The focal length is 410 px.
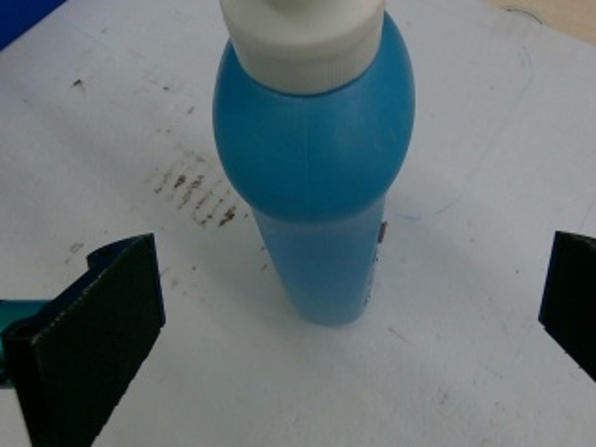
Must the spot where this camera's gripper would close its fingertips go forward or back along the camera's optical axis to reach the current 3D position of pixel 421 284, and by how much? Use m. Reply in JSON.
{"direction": "forward", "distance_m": 0.130}

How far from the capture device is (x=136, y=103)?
316 mm

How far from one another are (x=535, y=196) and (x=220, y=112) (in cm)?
23.6

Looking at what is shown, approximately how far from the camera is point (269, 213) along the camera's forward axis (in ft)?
0.325

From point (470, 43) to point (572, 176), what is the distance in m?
0.128

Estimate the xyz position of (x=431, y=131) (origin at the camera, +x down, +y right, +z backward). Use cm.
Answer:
(-6.5, 9.4, -28.2)

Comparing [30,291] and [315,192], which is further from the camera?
[30,291]

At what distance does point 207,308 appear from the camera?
0.812 feet

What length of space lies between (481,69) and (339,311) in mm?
221

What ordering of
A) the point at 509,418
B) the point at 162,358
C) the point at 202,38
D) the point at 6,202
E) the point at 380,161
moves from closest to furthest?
1. the point at 380,161
2. the point at 509,418
3. the point at 162,358
4. the point at 6,202
5. the point at 202,38

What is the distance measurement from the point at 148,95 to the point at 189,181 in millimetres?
88

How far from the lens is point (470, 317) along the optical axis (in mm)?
232

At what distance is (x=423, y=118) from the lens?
28.7 centimetres

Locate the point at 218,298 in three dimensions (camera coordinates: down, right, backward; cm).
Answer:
(4.6, -4.8, -24.9)

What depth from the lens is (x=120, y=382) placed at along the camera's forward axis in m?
0.079

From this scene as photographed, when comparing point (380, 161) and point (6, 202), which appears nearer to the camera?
point (380, 161)

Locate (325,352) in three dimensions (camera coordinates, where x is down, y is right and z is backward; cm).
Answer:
(7.4, 1.6, -23.2)

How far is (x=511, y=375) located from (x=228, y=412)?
15.7cm

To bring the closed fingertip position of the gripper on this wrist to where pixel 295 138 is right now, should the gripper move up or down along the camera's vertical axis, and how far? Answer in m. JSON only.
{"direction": "up", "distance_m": 0.025}

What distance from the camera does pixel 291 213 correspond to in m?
0.096

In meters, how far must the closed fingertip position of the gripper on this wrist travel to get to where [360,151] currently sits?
0.032

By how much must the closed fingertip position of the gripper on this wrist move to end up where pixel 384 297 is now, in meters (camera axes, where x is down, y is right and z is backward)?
(0.038, 0.040, -0.129)

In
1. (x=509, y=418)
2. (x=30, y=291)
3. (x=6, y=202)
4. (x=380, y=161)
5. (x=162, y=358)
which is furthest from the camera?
(x=6, y=202)

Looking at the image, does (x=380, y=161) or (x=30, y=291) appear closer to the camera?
(x=380, y=161)

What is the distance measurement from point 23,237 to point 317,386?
221mm

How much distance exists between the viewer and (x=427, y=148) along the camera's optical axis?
277mm

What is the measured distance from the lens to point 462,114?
11.24 inches
